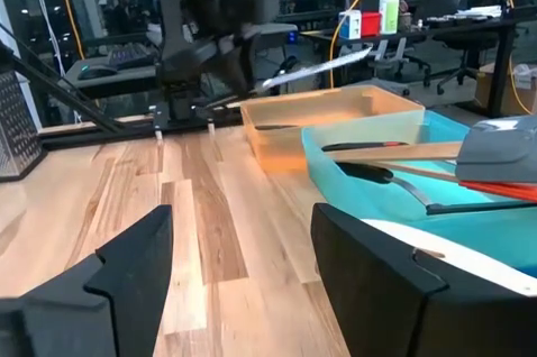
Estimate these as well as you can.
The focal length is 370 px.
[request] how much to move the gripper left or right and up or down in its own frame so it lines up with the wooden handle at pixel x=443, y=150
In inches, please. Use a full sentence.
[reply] The sideways and vertical offset from the gripper's axis to the wooden handle at pixel x=443, y=150 is 7.9in right and 2.3in down.
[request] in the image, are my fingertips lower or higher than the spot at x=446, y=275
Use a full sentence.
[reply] In the image, the fingertips appear higher than the spot at x=446, y=275.
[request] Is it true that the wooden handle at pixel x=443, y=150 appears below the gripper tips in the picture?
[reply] No.
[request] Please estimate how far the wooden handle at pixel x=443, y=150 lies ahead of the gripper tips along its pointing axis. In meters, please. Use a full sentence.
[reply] Only counting the approach direction, the wooden handle at pixel x=443, y=150 is forward of the fingertip plane by 0.224m.
